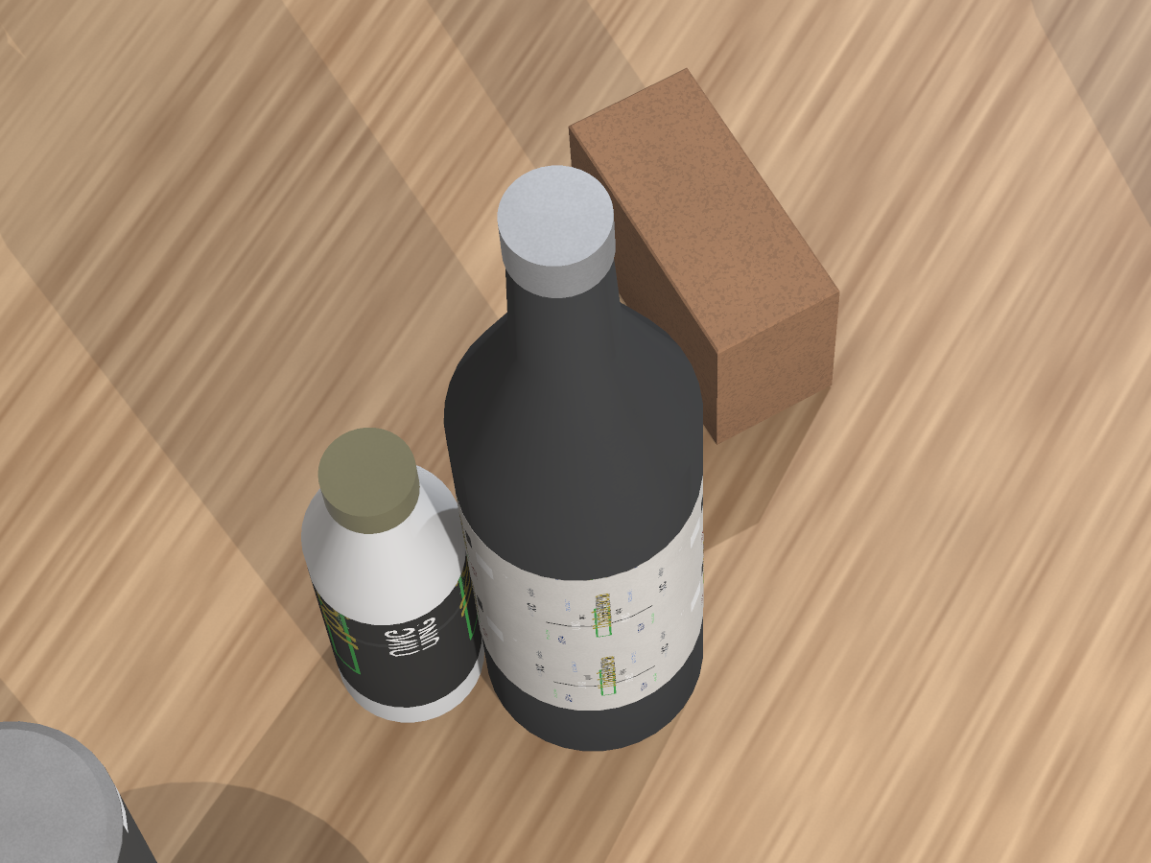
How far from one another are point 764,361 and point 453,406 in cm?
19.5

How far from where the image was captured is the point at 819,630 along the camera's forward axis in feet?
3.376

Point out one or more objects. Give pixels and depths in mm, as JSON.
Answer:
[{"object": "box", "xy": [711, 253], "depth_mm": 1013}]

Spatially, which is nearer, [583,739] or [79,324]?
[583,739]

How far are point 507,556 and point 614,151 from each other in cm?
20.9

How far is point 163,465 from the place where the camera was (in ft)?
3.501

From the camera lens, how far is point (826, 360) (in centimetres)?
104.8

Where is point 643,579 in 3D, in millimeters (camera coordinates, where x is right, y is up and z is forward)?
(20, -45, 890)

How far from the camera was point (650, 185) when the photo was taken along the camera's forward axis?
1.026 m

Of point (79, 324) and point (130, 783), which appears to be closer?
point (130, 783)

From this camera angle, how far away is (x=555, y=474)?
83.2cm

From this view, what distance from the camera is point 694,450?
33.65 inches

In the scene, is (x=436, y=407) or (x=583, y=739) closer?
(x=583, y=739)

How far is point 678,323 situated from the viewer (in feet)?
3.370

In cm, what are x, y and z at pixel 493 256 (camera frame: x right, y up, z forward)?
(-3.1, 6.5, 109.9)

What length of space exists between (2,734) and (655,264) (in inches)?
10.89

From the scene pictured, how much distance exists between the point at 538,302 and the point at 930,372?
0.329 metres

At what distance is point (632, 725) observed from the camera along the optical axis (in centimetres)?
99.7
